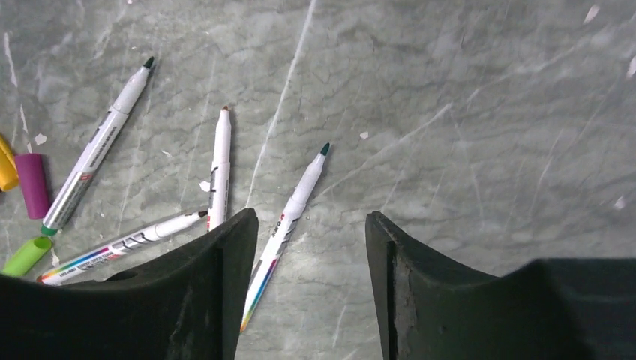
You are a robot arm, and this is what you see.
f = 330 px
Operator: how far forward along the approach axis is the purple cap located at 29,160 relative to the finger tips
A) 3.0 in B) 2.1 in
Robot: B
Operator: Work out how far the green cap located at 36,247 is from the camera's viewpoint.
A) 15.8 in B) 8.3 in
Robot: B
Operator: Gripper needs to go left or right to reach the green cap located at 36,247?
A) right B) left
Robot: B
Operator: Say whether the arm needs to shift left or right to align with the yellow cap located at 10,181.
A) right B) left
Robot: B
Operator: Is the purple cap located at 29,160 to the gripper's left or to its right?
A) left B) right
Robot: A
